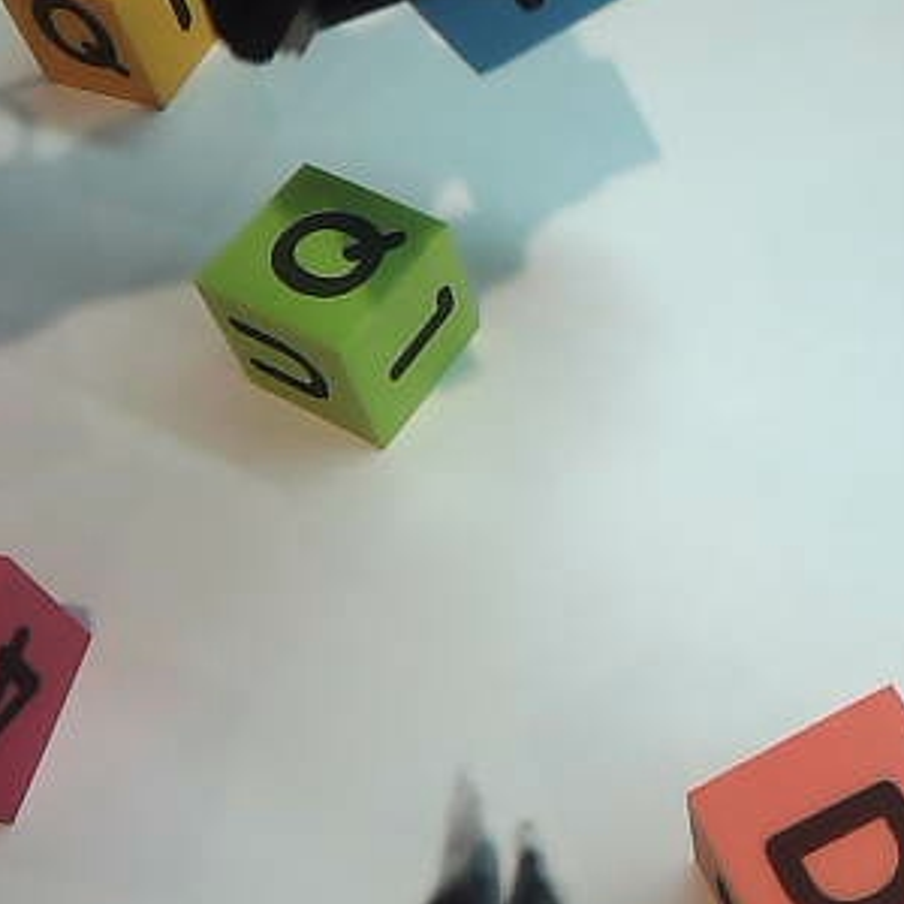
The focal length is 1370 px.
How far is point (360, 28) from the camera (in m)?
0.503
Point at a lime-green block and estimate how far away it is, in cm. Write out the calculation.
Pixel: (342, 299)
Edges: (249, 224), (441, 375)
Span in pixels = sqrt((441 - 249)^2 + (375 - 224)^2) = 244 px
Physical span: about 6.9 cm
Depth = focal length * physical span / span in pixels = 1370 * 6.9 / 244 = 38.7 cm
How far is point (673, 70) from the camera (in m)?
0.478
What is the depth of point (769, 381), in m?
0.402
